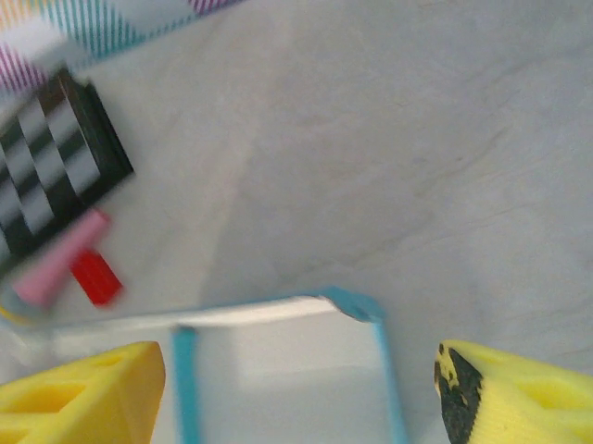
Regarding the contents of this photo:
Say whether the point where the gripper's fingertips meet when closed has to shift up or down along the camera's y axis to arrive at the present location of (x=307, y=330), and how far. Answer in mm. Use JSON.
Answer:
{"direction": "down", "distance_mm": 66}

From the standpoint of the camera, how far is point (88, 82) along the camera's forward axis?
50.6cm

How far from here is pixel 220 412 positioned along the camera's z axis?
356mm

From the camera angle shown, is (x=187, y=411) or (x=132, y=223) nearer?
(x=187, y=411)

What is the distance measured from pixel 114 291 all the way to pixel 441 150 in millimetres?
375

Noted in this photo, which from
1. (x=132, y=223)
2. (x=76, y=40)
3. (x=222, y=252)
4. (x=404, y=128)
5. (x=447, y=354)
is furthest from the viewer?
(x=76, y=40)

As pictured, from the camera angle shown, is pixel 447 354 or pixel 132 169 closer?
pixel 447 354

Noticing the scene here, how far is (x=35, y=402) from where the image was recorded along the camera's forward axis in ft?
0.228

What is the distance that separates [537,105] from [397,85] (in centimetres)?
12.3

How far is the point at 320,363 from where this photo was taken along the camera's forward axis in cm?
33.3

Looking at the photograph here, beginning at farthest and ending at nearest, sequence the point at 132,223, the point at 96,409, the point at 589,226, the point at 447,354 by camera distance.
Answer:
the point at 132,223 > the point at 589,226 > the point at 447,354 > the point at 96,409

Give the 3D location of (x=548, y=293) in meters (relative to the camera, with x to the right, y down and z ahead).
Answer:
(0.202, 0.056, 0.284)

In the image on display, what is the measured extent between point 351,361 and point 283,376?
6.7 centimetres

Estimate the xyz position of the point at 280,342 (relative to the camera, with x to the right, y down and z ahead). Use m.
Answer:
(-0.011, 0.115, 0.349)

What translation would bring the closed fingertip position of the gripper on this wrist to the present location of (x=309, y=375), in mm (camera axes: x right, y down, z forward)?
(15, 105, 241)

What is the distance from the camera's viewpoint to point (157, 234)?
1.379 ft

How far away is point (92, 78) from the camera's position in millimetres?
508

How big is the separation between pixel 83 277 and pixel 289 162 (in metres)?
0.270

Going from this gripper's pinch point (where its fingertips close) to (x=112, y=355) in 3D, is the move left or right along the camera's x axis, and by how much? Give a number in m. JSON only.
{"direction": "left", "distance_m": 0.043}

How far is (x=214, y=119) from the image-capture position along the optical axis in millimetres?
423

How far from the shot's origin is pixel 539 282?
28.8 centimetres

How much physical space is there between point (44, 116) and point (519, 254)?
1.823ft

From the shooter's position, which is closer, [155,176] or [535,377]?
[535,377]

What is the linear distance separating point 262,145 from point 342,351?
0.226 metres

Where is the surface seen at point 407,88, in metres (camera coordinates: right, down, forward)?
(0.112, -0.132, 0.353)

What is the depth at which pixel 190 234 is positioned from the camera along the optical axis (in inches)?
15.95

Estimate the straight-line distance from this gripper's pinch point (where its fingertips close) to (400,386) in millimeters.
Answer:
255
